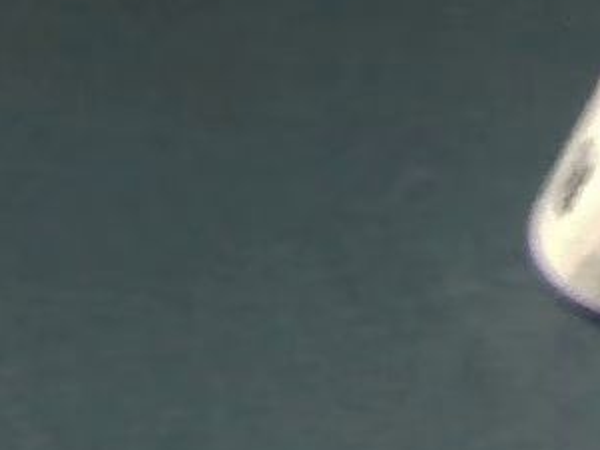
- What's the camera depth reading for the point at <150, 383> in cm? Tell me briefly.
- Depth: 40.0 cm.
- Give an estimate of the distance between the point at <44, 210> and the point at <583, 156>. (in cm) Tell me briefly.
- ~18.5 cm
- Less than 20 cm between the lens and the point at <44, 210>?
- No
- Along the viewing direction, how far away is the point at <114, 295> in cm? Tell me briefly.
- I'd say 41.5 cm.
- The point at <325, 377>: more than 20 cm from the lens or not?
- Yes
